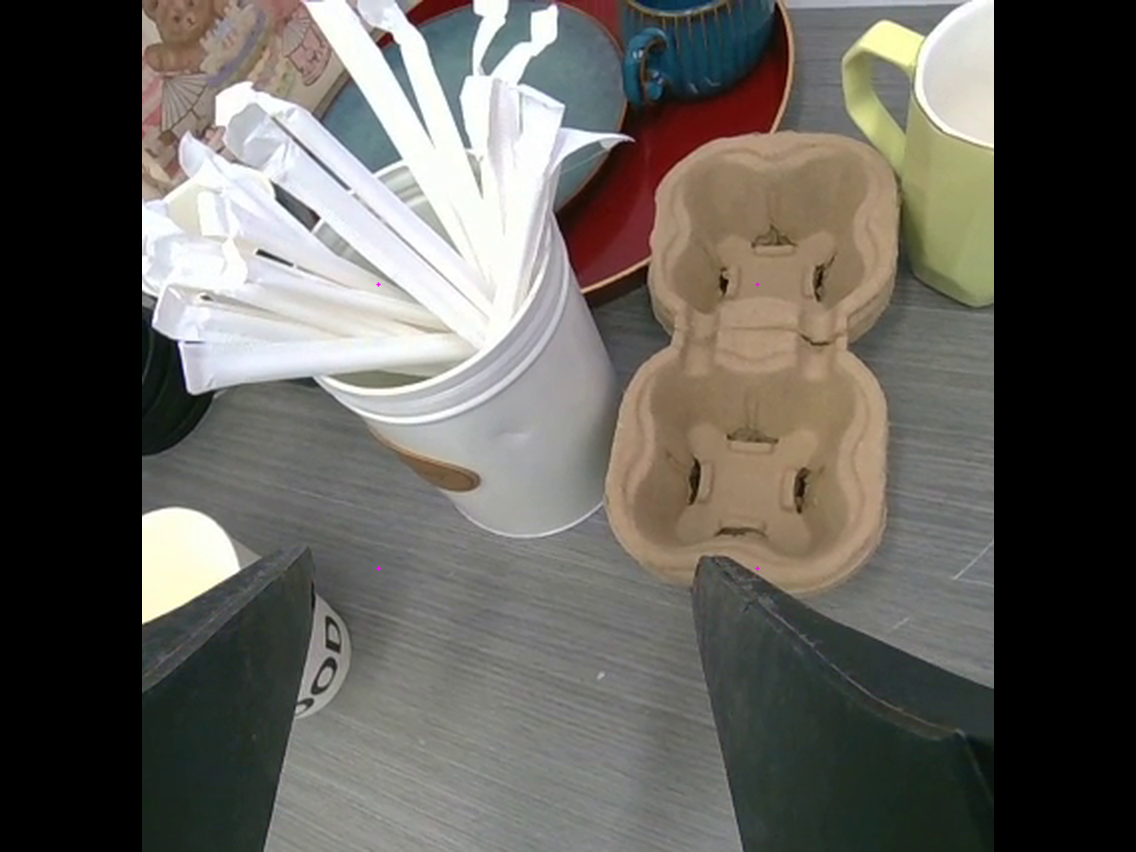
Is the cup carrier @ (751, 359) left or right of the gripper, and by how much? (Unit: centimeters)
Right: 10.0 cm

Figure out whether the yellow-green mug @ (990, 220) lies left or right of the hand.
Right

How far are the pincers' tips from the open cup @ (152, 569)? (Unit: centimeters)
23.4 cm

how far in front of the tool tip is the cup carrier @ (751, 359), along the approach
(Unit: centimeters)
16.3 cm

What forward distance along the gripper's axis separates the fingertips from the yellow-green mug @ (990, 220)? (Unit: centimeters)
18.7 cm

